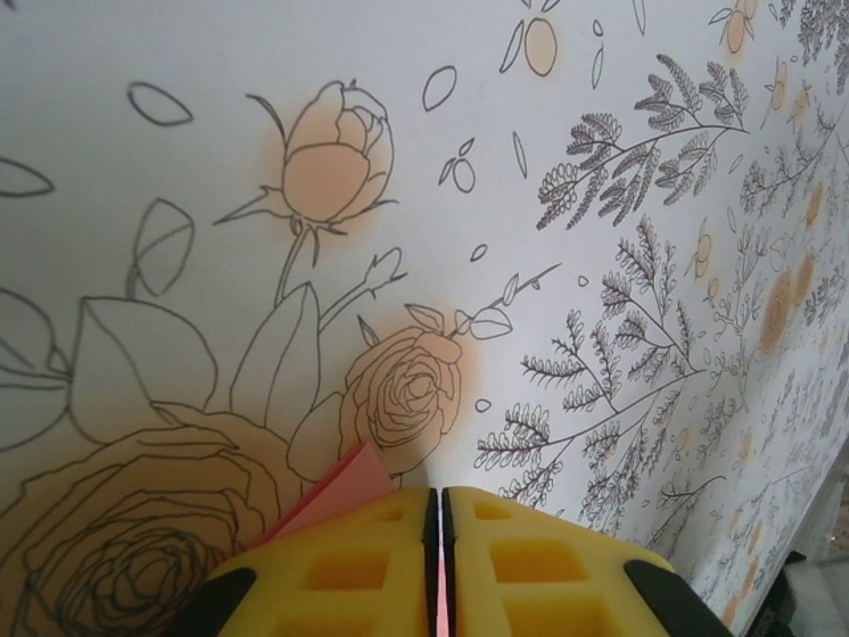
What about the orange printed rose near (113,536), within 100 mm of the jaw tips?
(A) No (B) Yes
(B)
